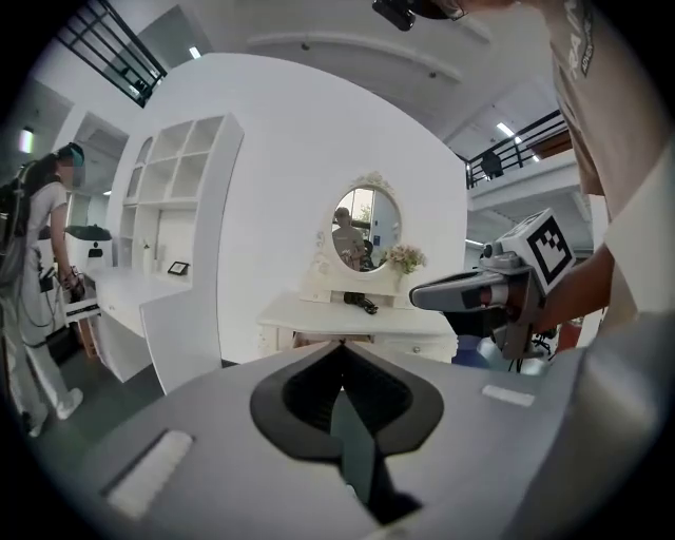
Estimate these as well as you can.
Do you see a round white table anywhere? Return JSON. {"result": false}
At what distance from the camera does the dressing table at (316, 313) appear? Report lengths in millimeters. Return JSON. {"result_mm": 716}
